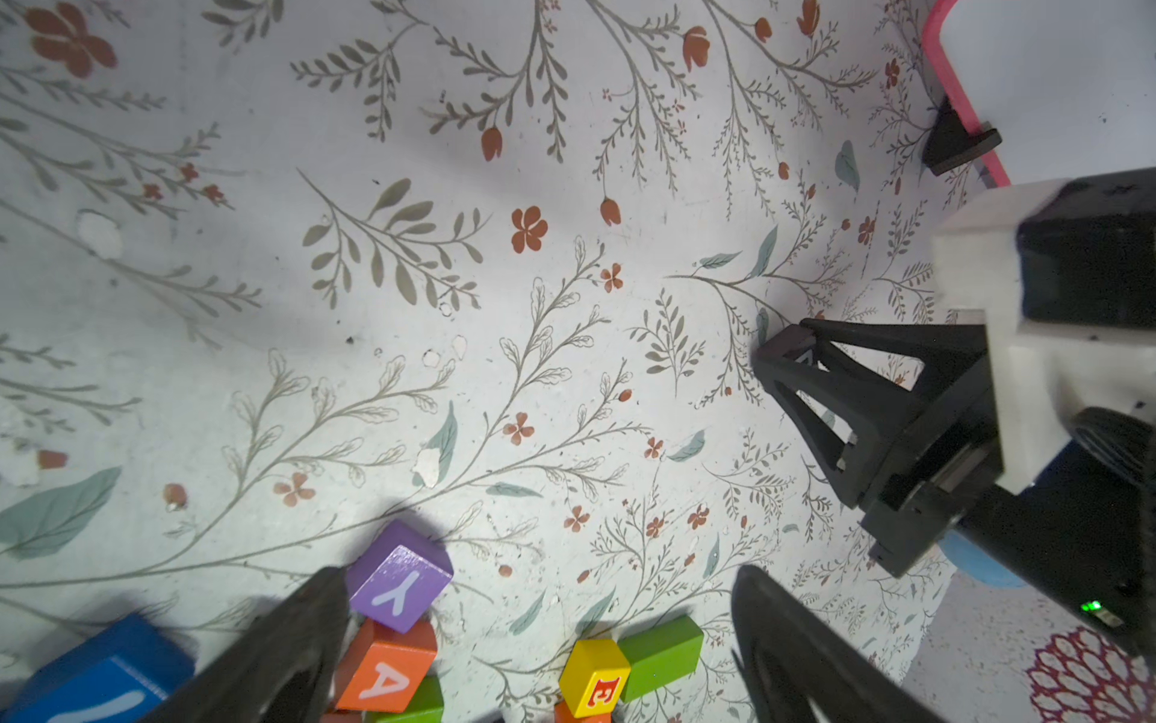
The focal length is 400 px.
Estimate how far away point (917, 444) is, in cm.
16.0
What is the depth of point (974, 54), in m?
0.204
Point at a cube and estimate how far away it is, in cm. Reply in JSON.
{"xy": [122, 671], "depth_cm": 12.2}
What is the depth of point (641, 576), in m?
0.242
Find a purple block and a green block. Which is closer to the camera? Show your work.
Purple block: at (395, 581), depth ≈ 15.4 cm
Green block: at (660, 651), depth ≈ 24.5 cm
Compare the depths: 15.4 < 24.5
Closer to the camera: purple block
